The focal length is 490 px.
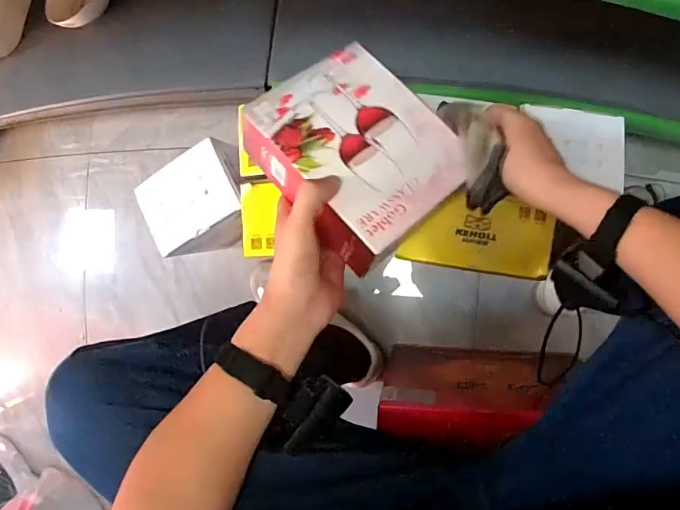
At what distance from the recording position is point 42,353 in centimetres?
104.4

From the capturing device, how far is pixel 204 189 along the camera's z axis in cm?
64.7

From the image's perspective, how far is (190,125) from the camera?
93.6 centimetres

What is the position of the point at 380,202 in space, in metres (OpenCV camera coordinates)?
(0.035, -0.047, 0.425)

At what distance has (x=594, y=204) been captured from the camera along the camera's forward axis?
0.399 meters

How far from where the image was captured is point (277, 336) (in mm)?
393

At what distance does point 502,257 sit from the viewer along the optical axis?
56.7 cm

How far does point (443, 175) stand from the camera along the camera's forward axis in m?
0.450

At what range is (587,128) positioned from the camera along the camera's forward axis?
556 millimetres

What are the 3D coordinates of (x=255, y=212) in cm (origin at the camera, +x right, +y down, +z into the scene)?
(-11.0, -5.6, 62.0)

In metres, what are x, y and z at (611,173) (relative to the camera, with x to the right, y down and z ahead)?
(0.351, -0.113, 0.555)

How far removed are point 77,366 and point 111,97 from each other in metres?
0.606

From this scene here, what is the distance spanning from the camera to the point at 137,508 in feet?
0.987

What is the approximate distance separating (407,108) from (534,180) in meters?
0.145
